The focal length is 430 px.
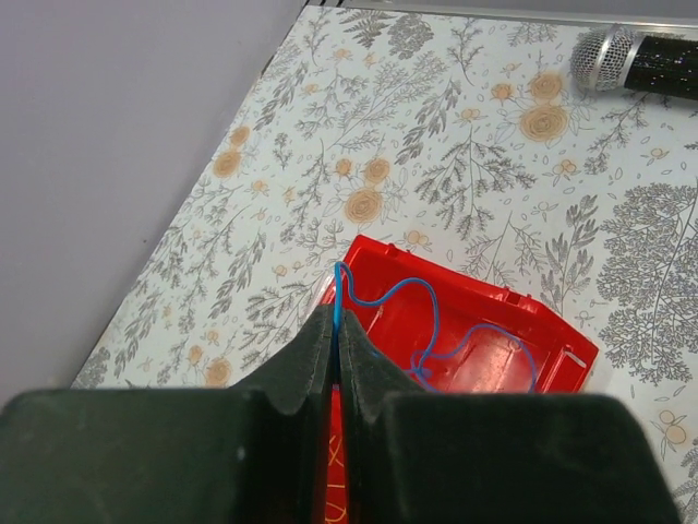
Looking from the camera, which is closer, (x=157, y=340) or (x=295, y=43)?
(x=157, y=340)

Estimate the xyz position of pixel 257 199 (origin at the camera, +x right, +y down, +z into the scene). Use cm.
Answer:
(-9.4, -7.6, 48.8)

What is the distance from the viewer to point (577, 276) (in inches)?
13.05

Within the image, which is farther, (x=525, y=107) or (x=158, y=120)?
(x=158, y=120)

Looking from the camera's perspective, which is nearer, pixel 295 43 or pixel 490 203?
pixel 490 203

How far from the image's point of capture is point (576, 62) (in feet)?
1.18

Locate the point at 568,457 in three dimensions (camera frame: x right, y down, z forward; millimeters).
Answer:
(17, 14, 31)

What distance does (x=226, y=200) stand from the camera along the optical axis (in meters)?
0.51

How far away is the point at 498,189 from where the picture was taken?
38.1 centimetres

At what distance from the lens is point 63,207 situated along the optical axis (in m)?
0.43

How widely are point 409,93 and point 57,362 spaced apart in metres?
0.50

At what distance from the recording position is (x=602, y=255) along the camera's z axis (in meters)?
0.33

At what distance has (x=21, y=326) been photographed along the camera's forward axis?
43.5 centimetres

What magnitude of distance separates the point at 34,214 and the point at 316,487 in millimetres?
458

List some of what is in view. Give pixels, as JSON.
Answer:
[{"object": "thin blue wire", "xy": [436, 319]}]

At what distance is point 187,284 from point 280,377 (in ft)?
1.42

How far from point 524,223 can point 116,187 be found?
1.377 feet

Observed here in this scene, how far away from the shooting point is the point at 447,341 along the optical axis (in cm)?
34.9
